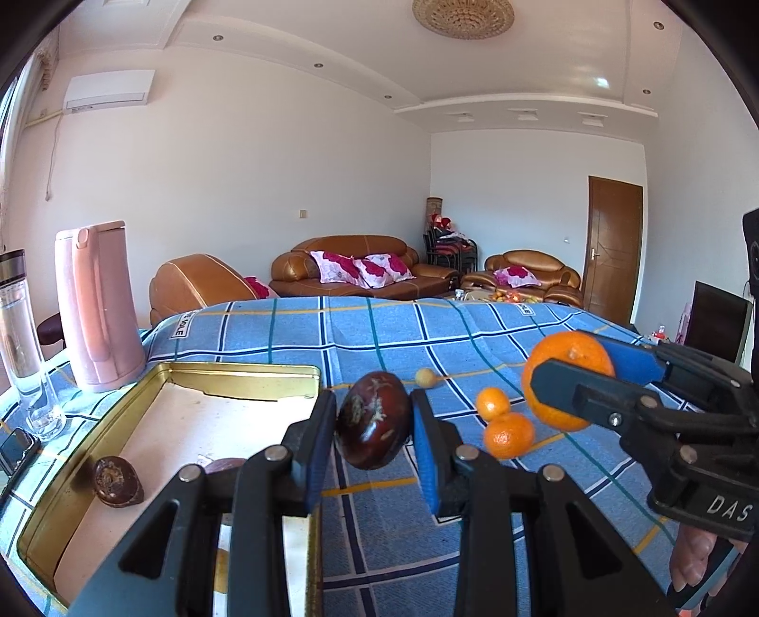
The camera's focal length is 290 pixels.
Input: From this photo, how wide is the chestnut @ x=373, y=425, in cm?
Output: 2.8 centimeters.
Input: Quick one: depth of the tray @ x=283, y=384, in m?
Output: 0.292 meters.
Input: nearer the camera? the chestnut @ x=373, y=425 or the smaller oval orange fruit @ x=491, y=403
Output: The chestnut.
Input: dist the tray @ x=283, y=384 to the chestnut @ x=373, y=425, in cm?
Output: 21.5 centimeters.
